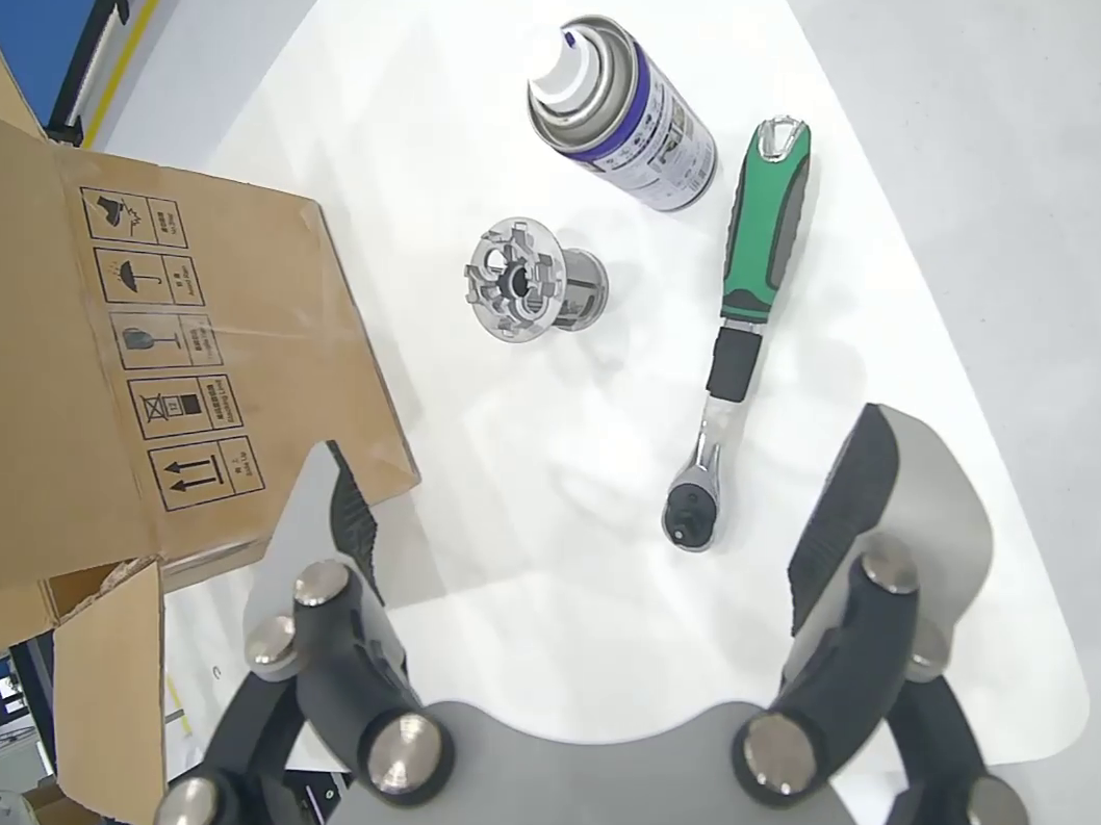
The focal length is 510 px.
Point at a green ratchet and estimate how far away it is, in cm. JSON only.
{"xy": [769, 196], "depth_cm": 21.4}
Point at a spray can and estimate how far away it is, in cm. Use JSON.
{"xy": [603, 104], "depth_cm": 16.4}
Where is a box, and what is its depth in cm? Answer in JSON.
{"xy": [168, 341], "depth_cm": 26.2}
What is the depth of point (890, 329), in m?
0.221
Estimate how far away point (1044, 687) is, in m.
0.210
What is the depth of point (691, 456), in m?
0.259
